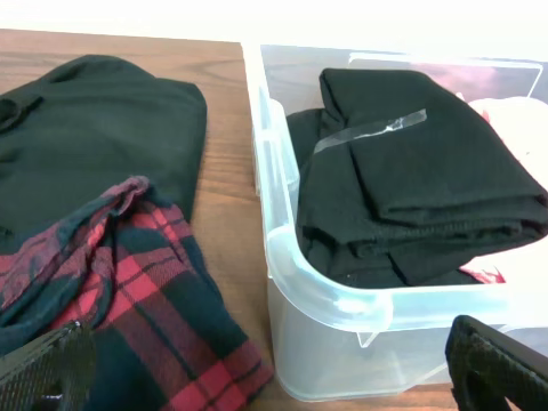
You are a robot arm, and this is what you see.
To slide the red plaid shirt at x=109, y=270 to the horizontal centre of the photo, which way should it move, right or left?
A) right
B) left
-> A
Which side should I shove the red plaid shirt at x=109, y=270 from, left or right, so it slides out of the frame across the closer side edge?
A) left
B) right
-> B
